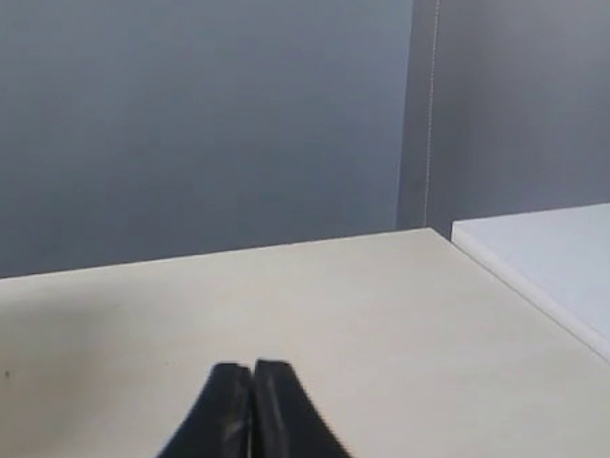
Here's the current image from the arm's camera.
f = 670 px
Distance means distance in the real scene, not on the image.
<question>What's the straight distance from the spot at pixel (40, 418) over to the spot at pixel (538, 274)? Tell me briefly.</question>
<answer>That's roughly 44.5 centimeters.</answer>
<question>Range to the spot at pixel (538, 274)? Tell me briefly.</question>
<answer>Maybe 64.0 centimeters.</answer>
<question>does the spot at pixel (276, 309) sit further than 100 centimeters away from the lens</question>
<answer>No</answer>
